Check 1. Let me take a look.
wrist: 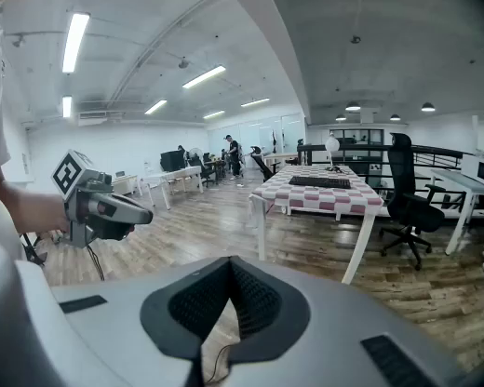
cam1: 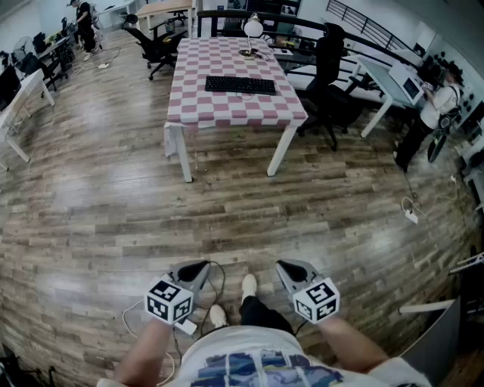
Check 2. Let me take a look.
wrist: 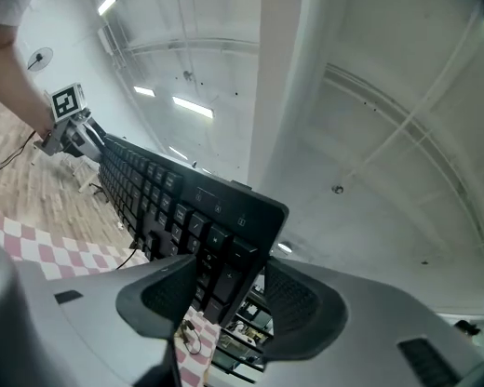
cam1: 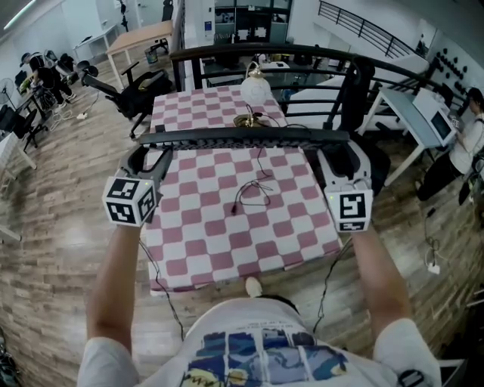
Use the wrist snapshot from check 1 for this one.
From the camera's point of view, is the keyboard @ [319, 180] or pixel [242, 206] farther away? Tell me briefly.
Out of pixel [242, 206] and the keyboard @ [319, 180], the one further from the camera is pixel [242, 206].

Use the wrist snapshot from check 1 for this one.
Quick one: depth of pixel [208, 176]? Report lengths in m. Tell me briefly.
Pixel [208, 176] is at a depth of 4.75 meters.

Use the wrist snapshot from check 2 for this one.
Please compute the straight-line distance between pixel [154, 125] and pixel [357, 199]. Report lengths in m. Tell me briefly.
A string stretched from pixel [154, 125] to pixel [357, 199] would measure 8.13 meters.

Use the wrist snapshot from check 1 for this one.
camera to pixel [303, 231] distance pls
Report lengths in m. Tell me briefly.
Measured from the camera, pixel [303, 231] is 1.75 meters away.

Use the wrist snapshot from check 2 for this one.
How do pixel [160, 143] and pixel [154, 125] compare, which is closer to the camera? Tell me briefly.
Checking pixel [160, 143] against pixel [154, 125], the one with less depth is pixel [154, 125].

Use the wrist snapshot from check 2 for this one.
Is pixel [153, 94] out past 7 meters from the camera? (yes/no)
No.

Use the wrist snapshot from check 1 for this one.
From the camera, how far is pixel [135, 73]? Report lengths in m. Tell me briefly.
Seen from the camera, pixel [135, 73] lies at a depth of 2.26 meters.

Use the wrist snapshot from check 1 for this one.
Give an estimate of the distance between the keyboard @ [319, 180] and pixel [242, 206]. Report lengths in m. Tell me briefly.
Pixel [242, 206] lies at a distance from the keyboard @ [319, 180] of about 1.89 meters.

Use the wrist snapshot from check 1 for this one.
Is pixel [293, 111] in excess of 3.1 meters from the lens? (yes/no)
Yes.

